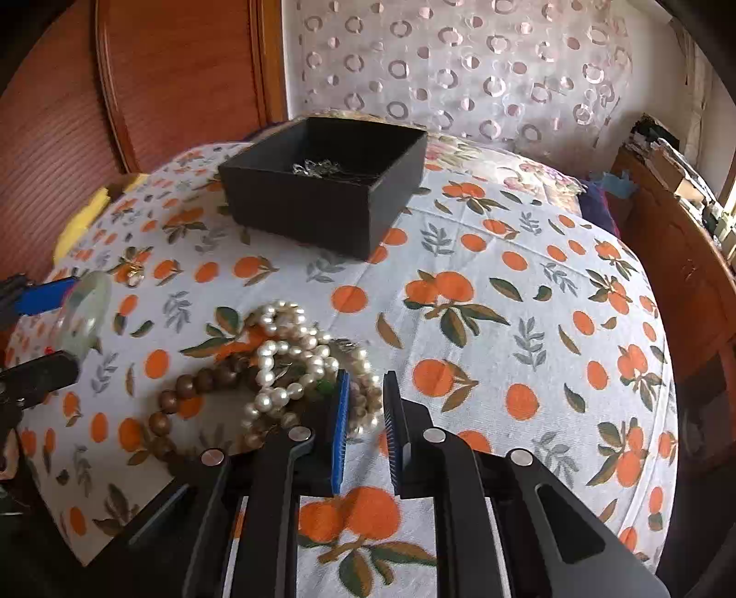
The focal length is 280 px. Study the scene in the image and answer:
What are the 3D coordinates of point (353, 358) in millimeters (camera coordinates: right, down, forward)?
(-6, 23, 136)

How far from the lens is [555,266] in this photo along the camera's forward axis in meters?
0.192

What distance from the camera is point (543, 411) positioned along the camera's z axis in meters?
0.125

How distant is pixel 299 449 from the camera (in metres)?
0.072

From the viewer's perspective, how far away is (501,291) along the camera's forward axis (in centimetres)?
17.4

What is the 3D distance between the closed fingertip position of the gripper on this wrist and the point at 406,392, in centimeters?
2.0

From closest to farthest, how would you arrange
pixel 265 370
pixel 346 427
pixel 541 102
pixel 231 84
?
pixel 346 427 → pixel 265 370 → pixel 231 84 → pixel 541 102

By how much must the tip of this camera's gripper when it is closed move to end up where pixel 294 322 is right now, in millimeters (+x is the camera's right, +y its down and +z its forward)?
(-40, -30, 21)

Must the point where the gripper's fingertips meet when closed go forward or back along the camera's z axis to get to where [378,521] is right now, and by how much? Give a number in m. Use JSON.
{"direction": "back", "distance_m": 0.032}

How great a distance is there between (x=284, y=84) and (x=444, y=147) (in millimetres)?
1612

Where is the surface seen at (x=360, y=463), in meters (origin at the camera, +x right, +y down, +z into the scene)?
(-0.003, 0.068, 0.114)

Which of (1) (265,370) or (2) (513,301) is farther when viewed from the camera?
(2) (513,301)

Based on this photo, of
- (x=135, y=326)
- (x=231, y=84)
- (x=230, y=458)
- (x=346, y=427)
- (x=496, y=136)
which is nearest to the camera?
(x=230, y=458)

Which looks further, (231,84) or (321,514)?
(231,84)

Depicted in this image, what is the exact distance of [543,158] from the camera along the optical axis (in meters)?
1.460

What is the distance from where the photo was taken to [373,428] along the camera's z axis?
0.124 metres

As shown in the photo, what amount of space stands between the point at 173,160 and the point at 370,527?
0.532 m

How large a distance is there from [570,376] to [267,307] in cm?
18.7

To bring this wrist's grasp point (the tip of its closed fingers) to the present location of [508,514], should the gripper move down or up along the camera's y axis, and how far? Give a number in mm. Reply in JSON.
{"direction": "down", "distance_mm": 17}

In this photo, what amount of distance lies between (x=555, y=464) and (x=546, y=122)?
6.703 ft

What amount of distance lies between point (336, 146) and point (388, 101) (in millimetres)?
1880

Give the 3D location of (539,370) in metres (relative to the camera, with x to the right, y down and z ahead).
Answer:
(0.100, 0.035, 0.139)

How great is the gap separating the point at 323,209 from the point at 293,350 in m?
0.087

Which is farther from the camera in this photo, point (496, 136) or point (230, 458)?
point (496, 136)

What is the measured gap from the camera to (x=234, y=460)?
0.070 metres

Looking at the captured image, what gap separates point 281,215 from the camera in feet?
0.603

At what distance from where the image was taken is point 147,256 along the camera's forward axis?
196 mm
